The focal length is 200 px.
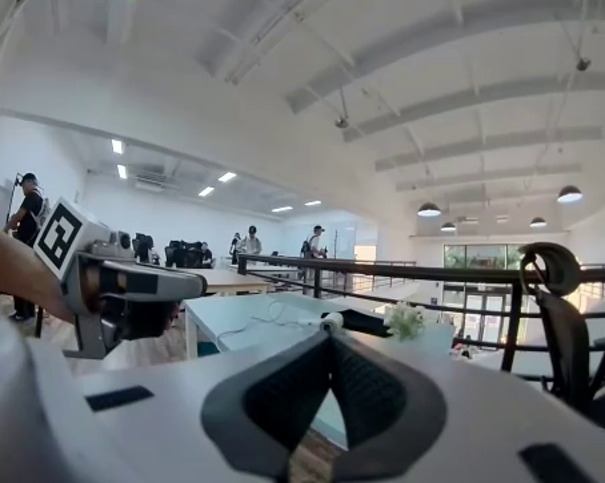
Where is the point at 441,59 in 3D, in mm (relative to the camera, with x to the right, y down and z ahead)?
(1848, -2556, 1723)

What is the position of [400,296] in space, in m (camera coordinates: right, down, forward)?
(3.127, 1.832, 5.948)

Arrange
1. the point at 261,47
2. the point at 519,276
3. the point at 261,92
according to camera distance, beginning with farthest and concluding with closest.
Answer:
the point at 261,92 → the point at 261,47 → the point at 519,276

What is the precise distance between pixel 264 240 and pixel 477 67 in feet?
21.799

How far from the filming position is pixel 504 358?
2.194 ft

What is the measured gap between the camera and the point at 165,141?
6.833 ft

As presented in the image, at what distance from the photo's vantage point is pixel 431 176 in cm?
476.8

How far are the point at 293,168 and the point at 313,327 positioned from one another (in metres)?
3.046

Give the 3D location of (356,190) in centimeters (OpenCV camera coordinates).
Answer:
(128.6, -122.2, 460.6)

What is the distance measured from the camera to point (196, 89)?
215.2 cm

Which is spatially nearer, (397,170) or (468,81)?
(468,81)

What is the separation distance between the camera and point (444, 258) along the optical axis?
244.79 inches

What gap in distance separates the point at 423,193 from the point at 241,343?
23.215ft

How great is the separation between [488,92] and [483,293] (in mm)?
6613

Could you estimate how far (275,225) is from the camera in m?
6.762

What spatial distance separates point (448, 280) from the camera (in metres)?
0.962

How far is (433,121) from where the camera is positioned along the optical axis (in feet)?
9.997

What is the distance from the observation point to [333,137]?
392.8 cm

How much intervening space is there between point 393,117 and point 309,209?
358.7 cm

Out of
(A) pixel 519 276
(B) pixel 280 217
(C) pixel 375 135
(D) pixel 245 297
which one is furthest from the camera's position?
(B) pixel 280 217

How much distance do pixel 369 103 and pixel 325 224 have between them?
12.325 ft

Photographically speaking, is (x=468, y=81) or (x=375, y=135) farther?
(x=375, y=135)

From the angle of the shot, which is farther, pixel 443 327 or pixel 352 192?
pixel 352 192
